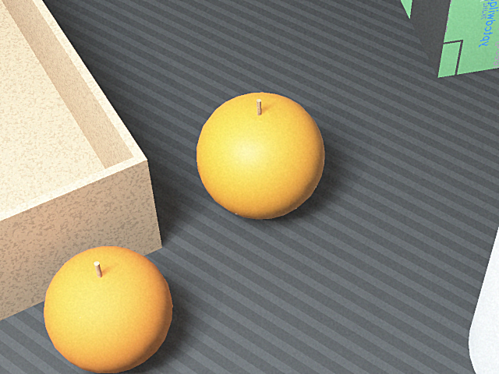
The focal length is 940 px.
The distance from the camera to pixel column 459, row 109 comes out to 59.7 cm.
The distance from the camera to pixel column 107, row 46 is 64.6 cm.
Between pixel column 0, row 91 and pixel column 113, row 193, the one that lies farther from the camera is pixel column 0, row 91.
